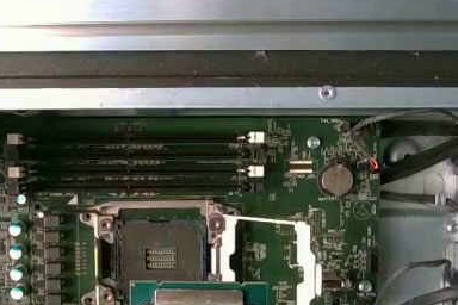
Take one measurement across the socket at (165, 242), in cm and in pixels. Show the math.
True size: about 9.0 cm
Edges: (100, 260), (235, 224)
Size in pixels = sqrt((235 - 100)^2 + (260 - 224)^2) = 140 px
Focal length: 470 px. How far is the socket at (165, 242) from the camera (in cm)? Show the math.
Distance from the camera = focal length * true size / size in pixels = 470 * 9.0 / 140 = 30.2 cm
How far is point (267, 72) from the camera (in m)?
0.15
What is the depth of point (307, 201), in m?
0.31
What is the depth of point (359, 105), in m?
0.16
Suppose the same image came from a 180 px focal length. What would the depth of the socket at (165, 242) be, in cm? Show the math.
Distance from the camera = focal length * true size / size in pixels = 180 * 9.0 / 140 = 11.6 cm
